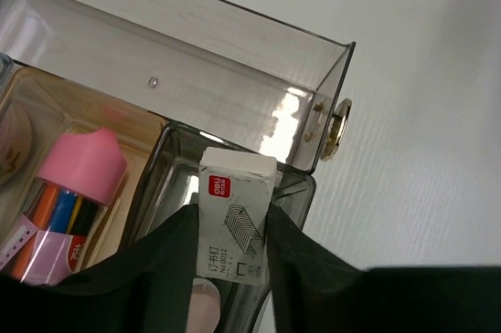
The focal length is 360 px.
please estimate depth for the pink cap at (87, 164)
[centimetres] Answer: 19.0 cm
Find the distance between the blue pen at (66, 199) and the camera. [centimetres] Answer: 18.6 cm
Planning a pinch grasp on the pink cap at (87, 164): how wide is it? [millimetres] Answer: 39 mm
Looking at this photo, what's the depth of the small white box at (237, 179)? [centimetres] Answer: 13.1 cm
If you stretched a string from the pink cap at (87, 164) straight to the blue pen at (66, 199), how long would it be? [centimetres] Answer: 2.1 cm
